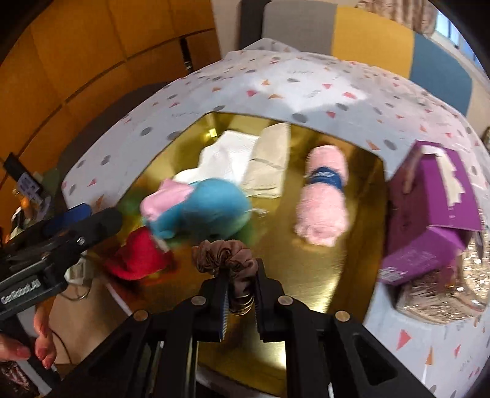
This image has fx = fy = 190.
Considering only the image's vertical axis, the way the beige cloth near (271,162) lies from the gold tray near (318,275) is up.
Horizontal move in the image needed to bring the gold tray near (318,275) to the brown satin scrunchie: left.
Camera depth of the beige cloth near (271,162) relative to the brown satin scrunchie: farther.
The way the brown satin scrunchie must go, vertically in the frame, to land at the beige cloth near (271,162) is up.
Distance to the camera of the gold tray near (318,275), compared with the brown satin scrunchie: farther.
